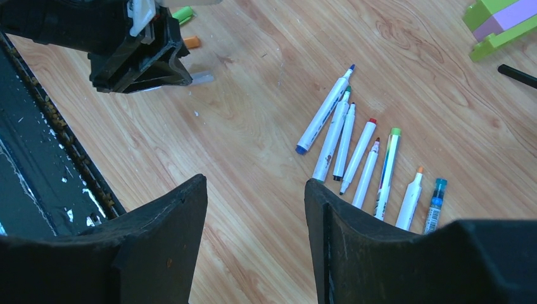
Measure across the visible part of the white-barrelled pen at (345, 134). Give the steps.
Actual size ~ 8.3 cm
Edges: (336, 180), (353, 102)
Size in the image = sqrt((353 - 336)**2 + (180 - 102)**2) = 80 px
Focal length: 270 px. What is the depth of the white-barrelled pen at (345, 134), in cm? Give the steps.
Distance from the camera = focal length * actual size / size in the image = 270 * 8.3 / 80 = 28.0 cm
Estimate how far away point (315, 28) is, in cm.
30.8
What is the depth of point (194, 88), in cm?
32.1
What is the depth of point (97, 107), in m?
0.336
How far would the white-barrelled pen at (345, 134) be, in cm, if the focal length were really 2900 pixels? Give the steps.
Distance from the camera = focal length * actual size / size in the image = 2900 * 8.3 / 80 = 300.9 cm
